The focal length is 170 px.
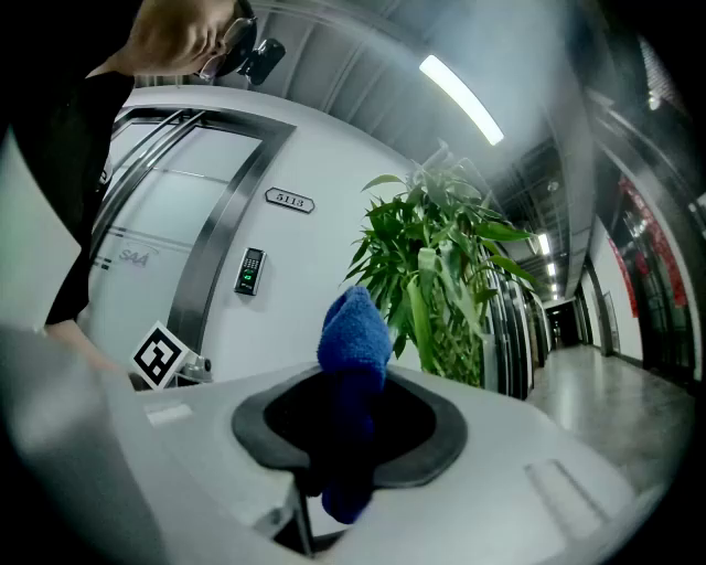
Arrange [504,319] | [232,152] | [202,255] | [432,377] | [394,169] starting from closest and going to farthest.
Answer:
[432,377]
[202,255]
[232,152]
[394,169]
[504,319]

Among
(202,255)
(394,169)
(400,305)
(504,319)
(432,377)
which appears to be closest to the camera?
(432,377)

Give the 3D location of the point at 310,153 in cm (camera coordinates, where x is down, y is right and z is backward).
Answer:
(-91.5, -30.9, -100.1)

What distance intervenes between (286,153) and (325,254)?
0.792m

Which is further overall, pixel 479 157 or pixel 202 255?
pixel 479 157

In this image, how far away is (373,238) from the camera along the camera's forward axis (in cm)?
64.2

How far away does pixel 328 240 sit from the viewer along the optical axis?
824 mm

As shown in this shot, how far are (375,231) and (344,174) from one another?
0.803m

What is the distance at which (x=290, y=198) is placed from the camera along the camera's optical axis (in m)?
0.806

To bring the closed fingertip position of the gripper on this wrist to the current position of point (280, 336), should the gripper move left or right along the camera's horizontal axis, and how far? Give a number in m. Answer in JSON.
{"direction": "left", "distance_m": 0.270}

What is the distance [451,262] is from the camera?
0.297 meters

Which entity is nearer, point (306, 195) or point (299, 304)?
point (299, 304)

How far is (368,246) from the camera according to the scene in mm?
676

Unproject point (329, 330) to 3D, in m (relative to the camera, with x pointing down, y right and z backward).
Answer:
(0.026, -0.013, -0.085)

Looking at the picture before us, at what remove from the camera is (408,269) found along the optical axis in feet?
1.621

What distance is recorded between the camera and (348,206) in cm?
97.0

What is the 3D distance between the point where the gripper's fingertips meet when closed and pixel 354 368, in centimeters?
3.8

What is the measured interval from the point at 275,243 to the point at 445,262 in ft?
2.211

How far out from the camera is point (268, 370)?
1.718 feet

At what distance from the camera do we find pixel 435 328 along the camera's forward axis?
411mm

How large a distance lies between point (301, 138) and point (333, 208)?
0.752 meters

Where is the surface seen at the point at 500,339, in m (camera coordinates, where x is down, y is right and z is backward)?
(0.702, 1.786, -1.588)

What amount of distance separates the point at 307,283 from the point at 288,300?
112mm

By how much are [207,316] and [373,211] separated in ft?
2.196

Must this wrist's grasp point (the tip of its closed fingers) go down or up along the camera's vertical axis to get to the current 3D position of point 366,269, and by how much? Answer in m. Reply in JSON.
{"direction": "up", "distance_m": 0.093}

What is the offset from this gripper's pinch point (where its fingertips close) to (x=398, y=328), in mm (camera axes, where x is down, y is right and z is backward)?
(55, 111, -267)

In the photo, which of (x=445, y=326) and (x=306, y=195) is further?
(x=306, y=195)
